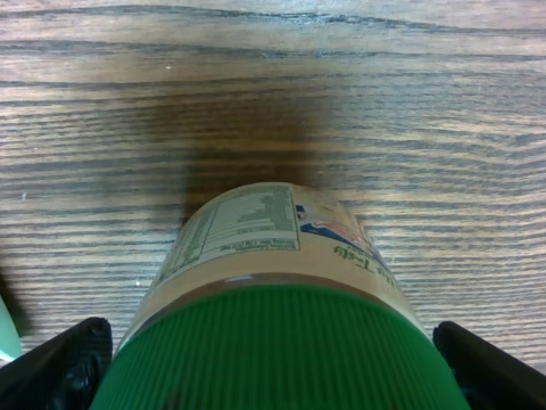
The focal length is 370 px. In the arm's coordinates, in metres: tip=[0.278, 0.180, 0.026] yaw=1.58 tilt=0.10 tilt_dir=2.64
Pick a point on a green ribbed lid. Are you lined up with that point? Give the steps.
Green ribbed lid: pixel (273, 346)
Going straight down, the gripper lands at: (269, 272)
Gap right in the picture: about -0.002 m
Gap up in the picture: about 0.027 m (measured parallel to the ground, though from here the point appears below the landing spot)
Picture right, in the arm's axes = (cos(yaw), sin(yaw)) = (cos(1.58), sin(1.58)) = (-0.009, 1.000)
Picture up, in the arm's axes = (-sin(yaw), cos(yaw)) = (-1.000, -0.009)
Move = gap right * picture right + gap up * picture up = -0.002 * (-0.009, 1.000) + 0.027 * (-1.000, -0.009) = (-0.027, -0.002) m
Target = tip + move = (0.278, 0.180) + (-0.027, -0.002) = (0.251, 0.178) m
Distance to move = sqrt((-0.027)^2 + (-0.002)^2) = 0.027 m
Lined up (within 0.02 m)? 0.027 >= 0.02, so no
